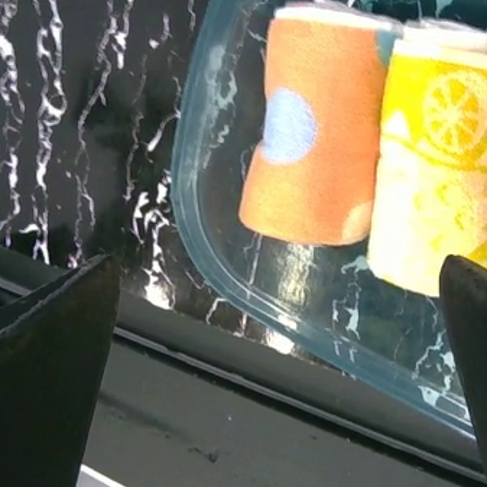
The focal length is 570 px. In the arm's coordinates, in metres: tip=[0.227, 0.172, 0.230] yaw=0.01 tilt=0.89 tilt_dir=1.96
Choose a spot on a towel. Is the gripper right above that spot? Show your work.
Towel: pixel (309, 185)
Spot straight below the gripper: (411, 214)
Gap right in the picture ≈ -0.056 m
Gap up in the picture ≈ 0.015 m
Picture right, in the arm's axes = (cos(yaw), sin(yaw)) = (cos(0.01), sin(0.01)) = (1.000, 0.010)
Picture up, in the arm's axes = (-sin(yaw), cos(yaw)) = (-0.010, 1.000)
Move = gap right × picture right + gap up × picture up = -0.056 × (1.000, 0.010) + 0.015 × (-0.010, 1.000) = (-0.056, 0.014) m
Goal = tip + move = (0.227, 0.172) + (-0.056, 0.014) = (0.171, 0.186) m
Length of the move = √((-0.056)² + 0.014²) = 0.058 m
Lined up (within 0.02 m)? 0.058 ≥ 0.02, so no
